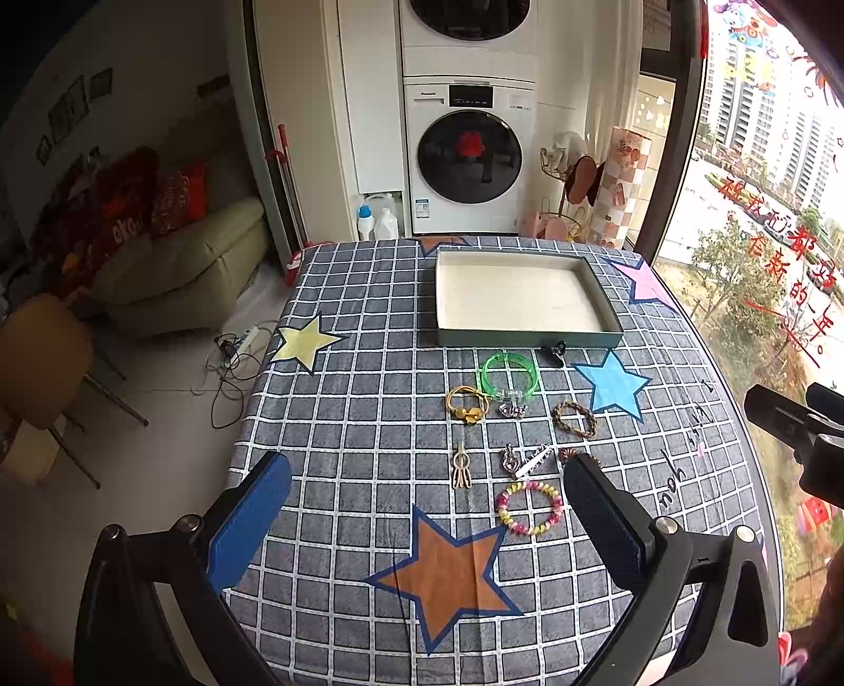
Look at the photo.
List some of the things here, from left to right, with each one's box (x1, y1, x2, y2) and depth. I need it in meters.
beige sofa: [89, 102, 270, 337], 0.945 m
white washing machine: [405, 77, 535, 234], 1.233 m
open rectangular box: [436, 249, 623, 348], 0.527 m
yellow bracelet: [445, 385, 490, 425], 0.388 m
green bracelet: [479, 352, 539, 418], 0.401 m
colorful beaded bracelet: [495, 481, 563, 536], 0.318 m
silver hair clip: [515, 444, 552, 480], 0.349 m

